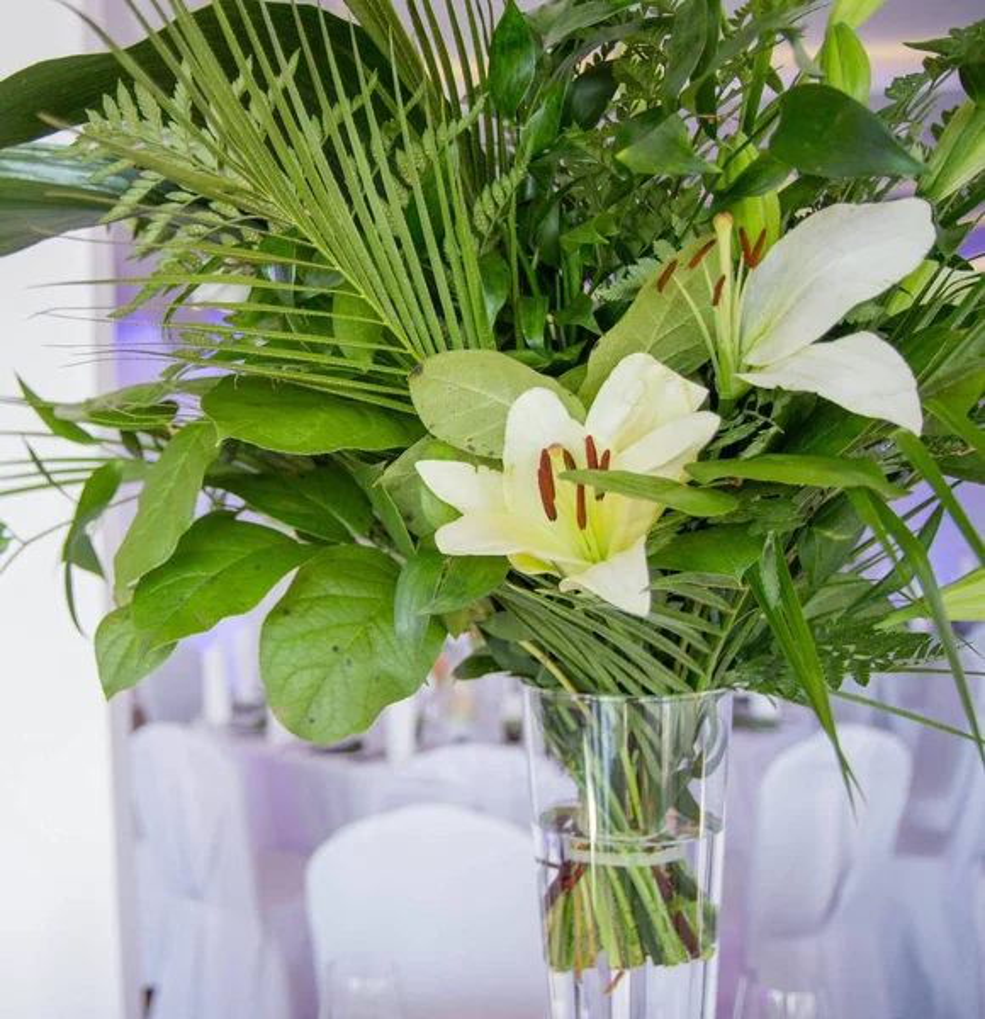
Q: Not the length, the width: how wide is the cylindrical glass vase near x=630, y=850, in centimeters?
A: 13.5 centimeters
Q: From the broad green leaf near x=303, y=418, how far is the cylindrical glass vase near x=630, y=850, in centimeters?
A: 41.2 centimeters
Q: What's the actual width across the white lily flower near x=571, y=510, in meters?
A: 0.183 meters
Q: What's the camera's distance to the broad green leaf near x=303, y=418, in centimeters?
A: 108.4 centimeters
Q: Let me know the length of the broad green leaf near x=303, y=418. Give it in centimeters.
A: 13.8 centimeters
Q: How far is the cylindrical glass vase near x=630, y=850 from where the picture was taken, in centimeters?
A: 125.4 centimeters
